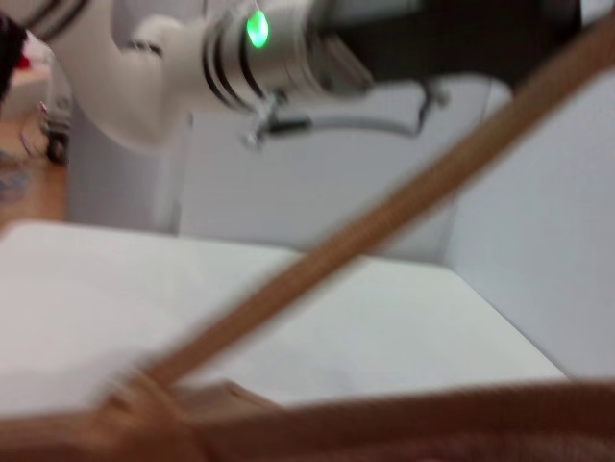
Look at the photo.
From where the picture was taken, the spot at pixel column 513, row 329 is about 65.3 centimeters away.
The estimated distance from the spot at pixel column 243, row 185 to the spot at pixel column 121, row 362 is 35.8 centimeters.
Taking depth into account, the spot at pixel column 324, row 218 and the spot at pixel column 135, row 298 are 31.8 centimeters apart.
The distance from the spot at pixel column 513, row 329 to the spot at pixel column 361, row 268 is 20.0 centimeters.
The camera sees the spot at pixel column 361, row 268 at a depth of 75.5 centimeters.
